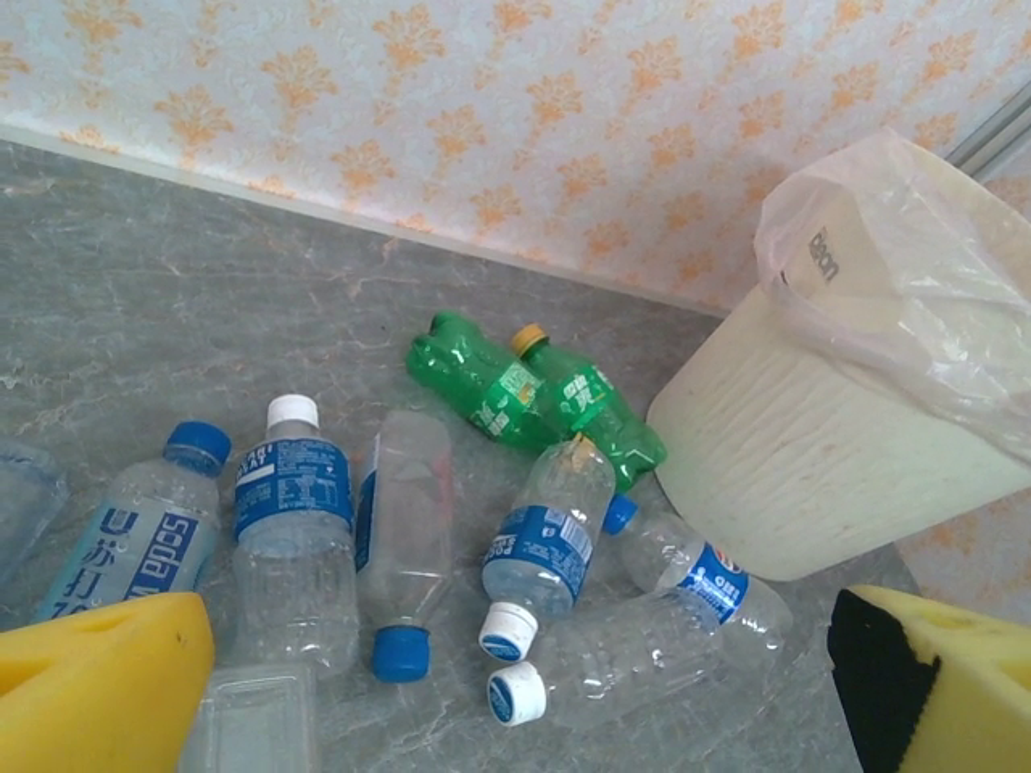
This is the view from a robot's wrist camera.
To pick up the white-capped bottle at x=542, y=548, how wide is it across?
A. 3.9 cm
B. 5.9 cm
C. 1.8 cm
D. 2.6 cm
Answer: B.
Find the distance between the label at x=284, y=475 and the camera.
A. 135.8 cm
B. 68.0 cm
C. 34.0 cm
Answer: C.
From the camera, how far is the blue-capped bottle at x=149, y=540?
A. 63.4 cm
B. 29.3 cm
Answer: B.
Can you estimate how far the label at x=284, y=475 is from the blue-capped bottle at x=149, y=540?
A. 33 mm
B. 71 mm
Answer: B.
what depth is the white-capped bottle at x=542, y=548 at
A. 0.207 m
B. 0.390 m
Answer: B.
